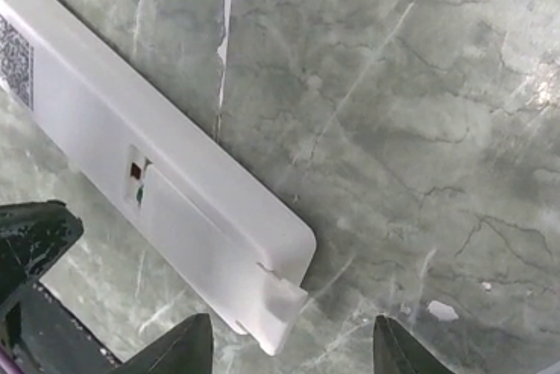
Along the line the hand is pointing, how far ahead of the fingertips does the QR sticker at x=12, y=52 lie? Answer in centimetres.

Along the gripper's pointing direction, the QR sticker at x=12, y=52 lies ahead of the fingertips by 10.1 centimetres.

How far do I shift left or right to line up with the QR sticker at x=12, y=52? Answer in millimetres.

The sideways correction needed to align the end effector with the QR sticker at x=12, y=52 is 98 millimetres left.

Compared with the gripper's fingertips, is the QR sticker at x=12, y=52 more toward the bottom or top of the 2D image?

The QR sticker at x=12, y=52 is closer to the top edge than the gripper's fingertips.

